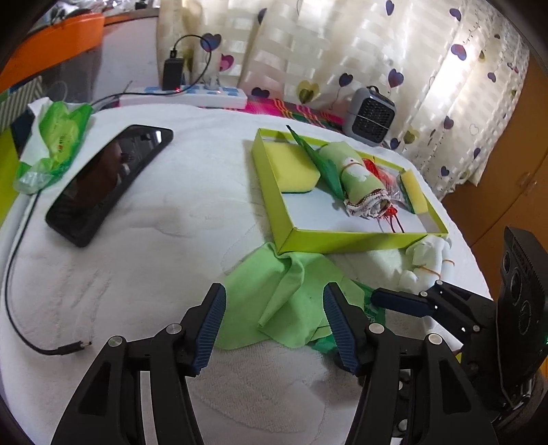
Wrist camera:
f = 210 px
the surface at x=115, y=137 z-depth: 17.6 cm
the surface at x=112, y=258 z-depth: 12.2 cm
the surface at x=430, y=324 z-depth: 15.9 cm
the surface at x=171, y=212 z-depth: 16.1 cm
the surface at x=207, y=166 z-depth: 20.4 cm
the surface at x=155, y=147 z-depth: 18.3 cm
